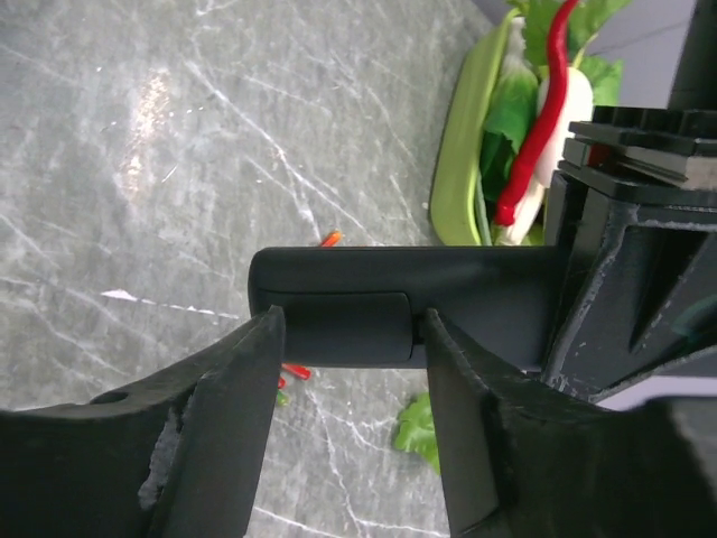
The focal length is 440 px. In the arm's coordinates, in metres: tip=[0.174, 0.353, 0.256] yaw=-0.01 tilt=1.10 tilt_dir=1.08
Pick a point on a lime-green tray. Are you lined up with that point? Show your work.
Lime-green tray: at (459, 219)
Where the gripper would land if lowered straight down: (350, 321)
Gap right in the image ≈ 0.318 m
Gap up in the image ≈ 0.086 m
Image right, in the arm's axes = (cos(yaw), sin(yaw)) = (cos(-0.01), sin(-0.01)) = (1.000, -0.010)
Image up, in the arm's axes = (-sin(yaw), cos(yaw)) = (0.010, 1.000)
Move = gap right · image right + gap up · image up = 0.318 · (1.000, -0.010) + 0.086 · (0.010, 1.000) = (0.319, 0.083) m
Goal = tip + move = (0.174, 0.353) + (0.319, 0.083) = (0.493, 0.436) m
Distance to move = √(0.319² + 0.083²) = 0.330 m
Lined up (within 0.02 m)? 0.330 ≥ 0.02, so no
